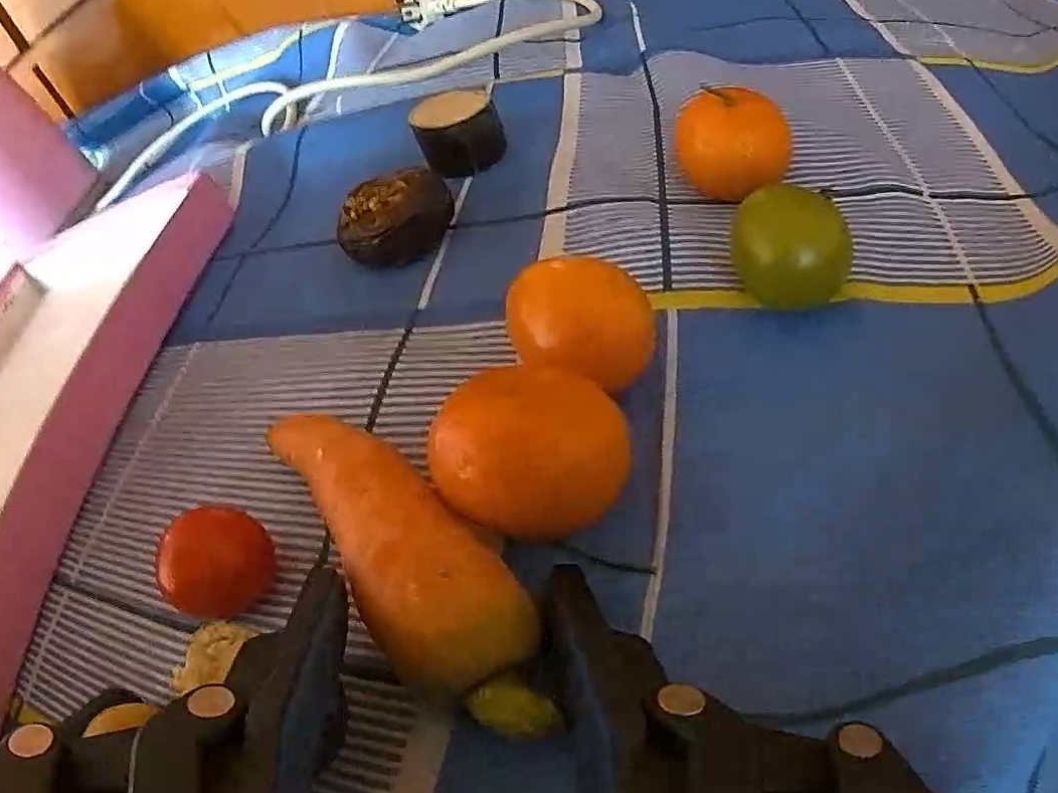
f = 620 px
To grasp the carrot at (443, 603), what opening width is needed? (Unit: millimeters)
23 mm
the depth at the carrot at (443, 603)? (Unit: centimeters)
10.2 cm
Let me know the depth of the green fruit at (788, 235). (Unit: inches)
5.1 in
